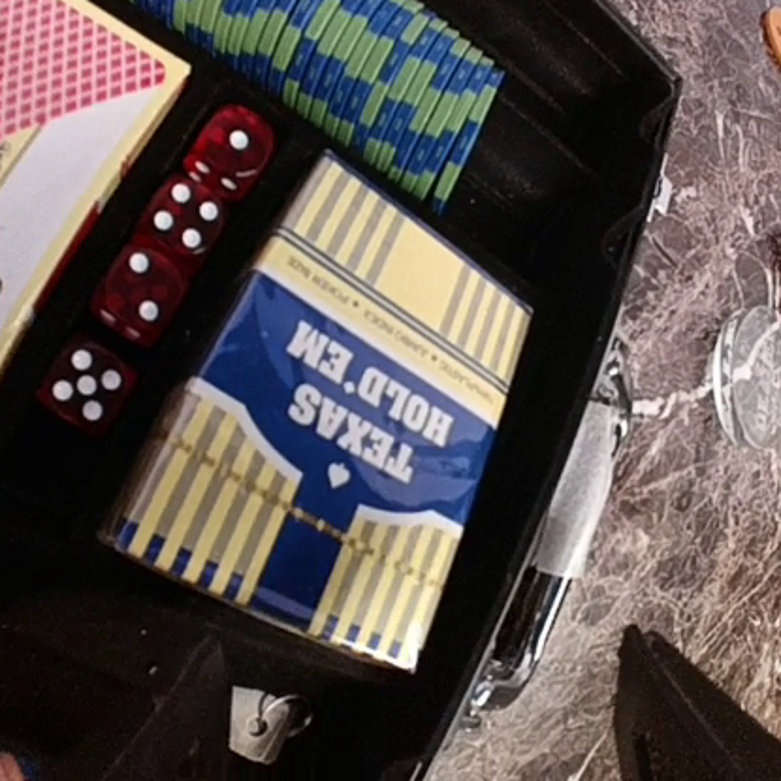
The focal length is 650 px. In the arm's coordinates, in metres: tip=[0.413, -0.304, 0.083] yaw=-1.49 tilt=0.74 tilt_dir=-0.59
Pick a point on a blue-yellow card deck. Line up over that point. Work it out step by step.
Blue-yellow card deck: pixel (303, 488)
Spot straight below the gripper: (351, 629)
Gap right in the image ≈ -0.009 m
Gap up in the image ≈ 0.028 m
Image right, in the arm's axes = (cos(yaw), sin(yaw)) = (cos(-1.49), sin(-1.49)) = (0.081, -0.997)
Image up, in the arm's axes = (-sin(yaw), cos(yaw)) = (0.997, 0.081)
Move = gap right × image right + gap up × image up = -0.009 × (0.081, -0.997) + 0.028 × (0.997, 0.081) = (0.027, 0.011) m
Goal = tip + move = (0.413, -0.304) + (0.027, 0.011) = (0.440, -0.293) m
Length of the move = √(0.027² + 0.011²) = 0.029 m
Already lined up (within 0.02 m)? 0.029 ≥ 0.02, so no
